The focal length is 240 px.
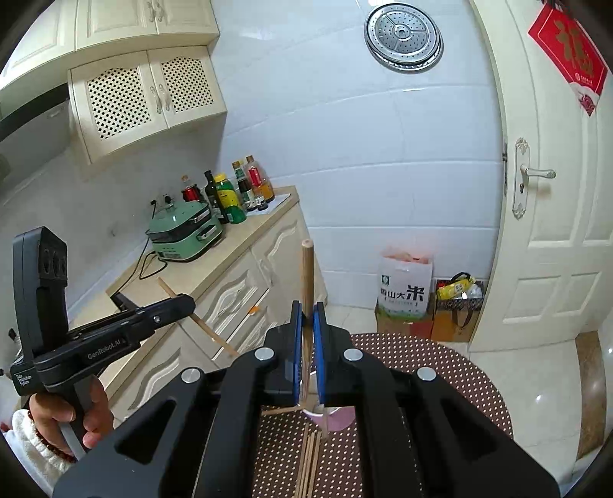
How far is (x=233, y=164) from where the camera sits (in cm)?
101.5

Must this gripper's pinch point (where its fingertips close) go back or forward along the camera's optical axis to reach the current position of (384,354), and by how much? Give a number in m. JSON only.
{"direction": "forward", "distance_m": 0.293}

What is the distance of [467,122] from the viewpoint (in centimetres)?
60.8

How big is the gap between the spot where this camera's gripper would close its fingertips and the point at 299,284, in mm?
1076

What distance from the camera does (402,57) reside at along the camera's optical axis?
571mm

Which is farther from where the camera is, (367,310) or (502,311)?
(367,310)

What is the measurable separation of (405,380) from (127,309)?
919 millimetres

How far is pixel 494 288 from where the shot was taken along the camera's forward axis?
26.47 inches

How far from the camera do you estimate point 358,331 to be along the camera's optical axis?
127.9cm

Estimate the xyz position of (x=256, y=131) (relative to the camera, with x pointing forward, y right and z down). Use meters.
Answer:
(1.022, -0.243, -0.567)

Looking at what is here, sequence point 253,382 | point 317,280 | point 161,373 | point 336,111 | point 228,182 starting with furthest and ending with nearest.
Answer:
1. point 317,280
2. point 228,182
3. point 336,111
4. point 161,373
5. point 253,382

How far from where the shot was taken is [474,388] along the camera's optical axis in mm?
284

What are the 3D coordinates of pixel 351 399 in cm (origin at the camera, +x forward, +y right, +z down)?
(6.4, 1.4, 4.9)

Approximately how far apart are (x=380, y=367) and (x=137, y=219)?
1224 mm

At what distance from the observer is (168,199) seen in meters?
1.053

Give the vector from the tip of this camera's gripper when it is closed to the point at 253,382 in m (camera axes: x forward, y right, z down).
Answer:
(-0.066, -0.017, 0.004)

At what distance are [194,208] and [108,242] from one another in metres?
0.505

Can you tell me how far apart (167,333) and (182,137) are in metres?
1.054

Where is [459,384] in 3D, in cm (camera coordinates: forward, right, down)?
(30.6, 27.4, 24.1)

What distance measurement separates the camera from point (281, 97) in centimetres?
86.6

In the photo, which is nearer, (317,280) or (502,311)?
(502,311)

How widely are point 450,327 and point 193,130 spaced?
1726 mm

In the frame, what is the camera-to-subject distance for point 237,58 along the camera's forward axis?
2.651ft

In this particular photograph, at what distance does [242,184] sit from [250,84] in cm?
49.2

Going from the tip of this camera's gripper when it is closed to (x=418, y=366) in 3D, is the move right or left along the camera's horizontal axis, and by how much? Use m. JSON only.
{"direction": "right", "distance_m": 0.214}

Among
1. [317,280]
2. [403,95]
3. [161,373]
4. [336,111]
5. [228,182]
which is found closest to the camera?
[161,373]

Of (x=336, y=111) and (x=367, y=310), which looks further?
(x=367, y=310)
